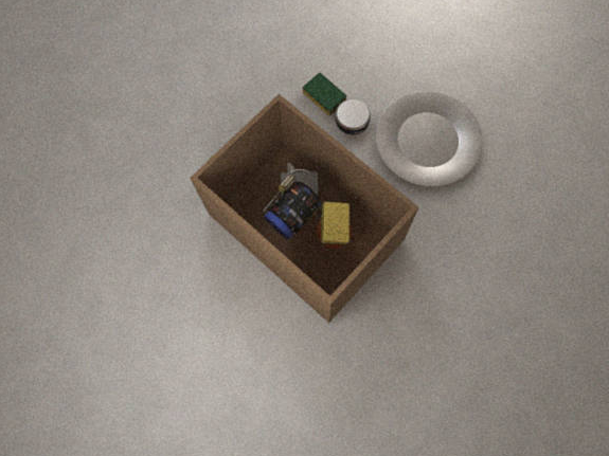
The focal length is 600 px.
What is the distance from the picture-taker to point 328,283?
4.460ft

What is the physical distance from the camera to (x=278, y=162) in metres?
1.455

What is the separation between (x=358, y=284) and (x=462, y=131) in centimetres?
48.9

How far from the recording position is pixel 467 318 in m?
1.329

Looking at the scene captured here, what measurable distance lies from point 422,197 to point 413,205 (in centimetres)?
24.9

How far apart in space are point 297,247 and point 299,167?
19.9cm

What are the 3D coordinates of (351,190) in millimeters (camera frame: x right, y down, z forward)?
(106, -84, 1367)

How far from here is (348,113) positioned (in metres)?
1.456

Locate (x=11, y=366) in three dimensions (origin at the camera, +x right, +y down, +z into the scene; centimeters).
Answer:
(-63.7, 30.1, 132.2)

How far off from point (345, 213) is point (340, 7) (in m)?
0.630

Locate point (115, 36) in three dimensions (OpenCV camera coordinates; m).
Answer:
(-0.494, -0.503, 1.582)

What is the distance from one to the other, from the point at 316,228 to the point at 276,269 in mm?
167

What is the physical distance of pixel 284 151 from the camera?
1.463m

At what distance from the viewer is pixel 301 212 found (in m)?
1.230

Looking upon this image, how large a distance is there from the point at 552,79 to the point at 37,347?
138.0 cm

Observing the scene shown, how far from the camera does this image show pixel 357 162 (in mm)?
1214

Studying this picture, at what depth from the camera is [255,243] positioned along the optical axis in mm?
1234

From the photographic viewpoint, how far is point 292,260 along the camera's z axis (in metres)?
1.377
